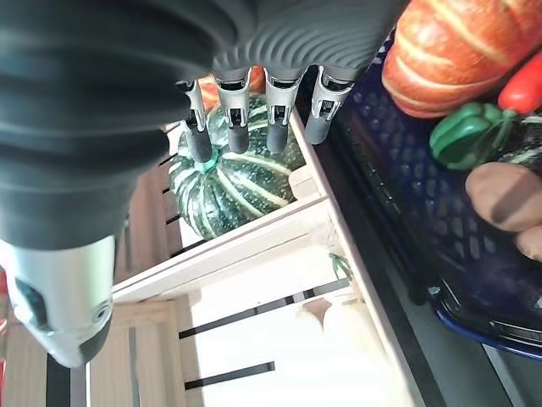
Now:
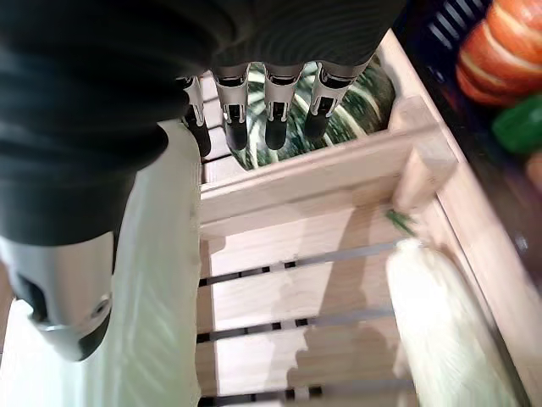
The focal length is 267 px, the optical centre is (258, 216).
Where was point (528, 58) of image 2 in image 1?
[436, 80]
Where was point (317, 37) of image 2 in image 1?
on the gripper
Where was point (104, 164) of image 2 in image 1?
on the gripper
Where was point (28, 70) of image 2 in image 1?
on the gripper
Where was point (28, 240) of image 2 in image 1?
on the gripper
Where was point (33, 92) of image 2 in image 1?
on the gripper
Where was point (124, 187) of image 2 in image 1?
on the gripper
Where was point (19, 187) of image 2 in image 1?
on the gripper
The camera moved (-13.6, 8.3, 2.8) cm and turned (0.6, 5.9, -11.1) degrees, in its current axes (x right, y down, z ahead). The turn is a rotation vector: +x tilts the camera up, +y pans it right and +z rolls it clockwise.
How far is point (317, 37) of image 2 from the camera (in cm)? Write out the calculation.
Same point in image 1: it moves with the camera, so can't triangulate
Estimated depth ≈ 7.6 cm
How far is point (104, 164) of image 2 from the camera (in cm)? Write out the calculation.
Same point in image 1: it moves with the camera, so can't triangulate
Estimated depth ≈ 5.7 cm
